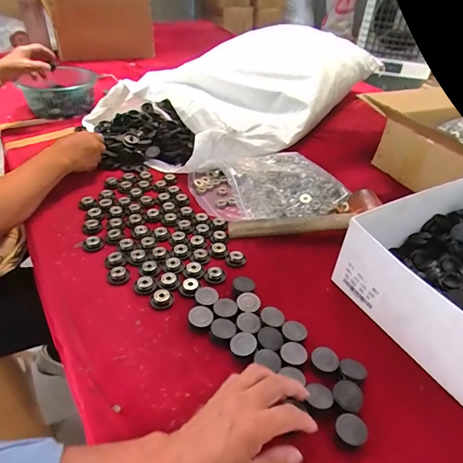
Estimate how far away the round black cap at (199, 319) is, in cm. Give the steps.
Endpoints: (187, 317), (213, 317)
Actual size ≈ 3.5 cm
Size in the image = 213 - 187 = 26 px
Focal length ≈ 370 px
Depth = focal length × actual size / size in the image = 370 × 3.5 / 26 = 49.8 cm
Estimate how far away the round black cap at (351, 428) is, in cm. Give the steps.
Endpoints: (352, 413), (352, 446)
Actual size ≈ 3.6 cm
Size in the image = 446 - 413 = 33 px
Depth = focal length × actual size / size in the image = 370 × 3.6 / 33 = 40.4 cm
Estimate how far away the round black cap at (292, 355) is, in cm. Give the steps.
Endpoints: (280, 353), (307, 353)
Actual size ≈ 3.4 cm
Size in the image = 307 - 280 = 27 px
Depth = focal length × actual size / size in the image = 370 × 3.4 / 27 = 46.6 cm
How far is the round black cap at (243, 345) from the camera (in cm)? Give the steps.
Endpoints: (229, 344), (257, 344)
Actual size ≈ 3.5 cm
Size in the image = 257 - 229 = 28 px
Depth = focal length × actual size / size in the image = 370 × 3.5 / 28 = 46.2 cm
